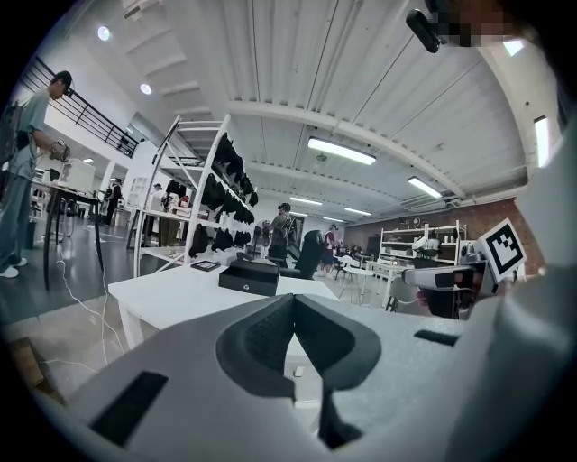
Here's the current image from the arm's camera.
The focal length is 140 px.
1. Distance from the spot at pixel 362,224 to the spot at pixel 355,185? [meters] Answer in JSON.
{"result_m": 1.75}
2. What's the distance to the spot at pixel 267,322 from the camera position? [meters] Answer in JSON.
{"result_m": 0.07}
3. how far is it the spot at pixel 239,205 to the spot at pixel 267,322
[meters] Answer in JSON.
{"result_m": 1.92}
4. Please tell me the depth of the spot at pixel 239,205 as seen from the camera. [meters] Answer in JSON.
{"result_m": 1.82}
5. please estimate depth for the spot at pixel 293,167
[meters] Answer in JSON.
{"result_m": 3.49}
